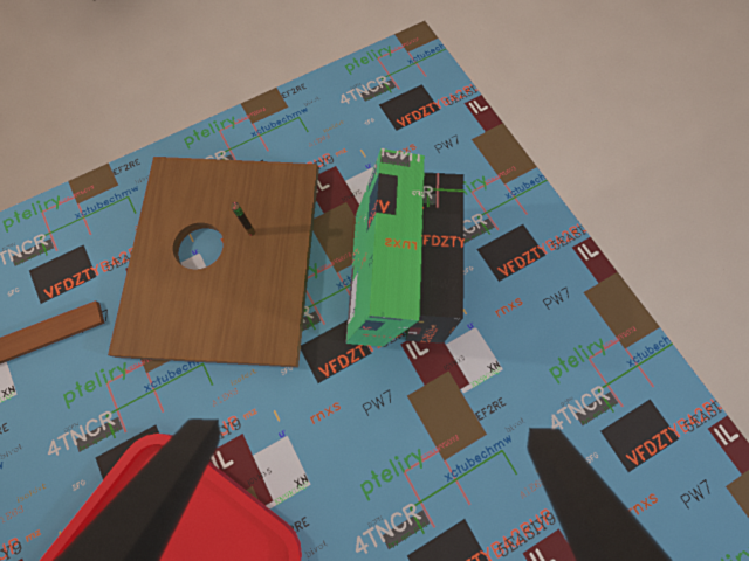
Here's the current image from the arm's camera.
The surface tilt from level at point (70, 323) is 0°.
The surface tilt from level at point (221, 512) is 0°.
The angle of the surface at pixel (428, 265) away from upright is 90°.
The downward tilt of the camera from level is 72°.
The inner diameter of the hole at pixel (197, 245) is 4.7 cm.
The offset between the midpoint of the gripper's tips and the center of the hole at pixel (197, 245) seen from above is 23.5 cm.
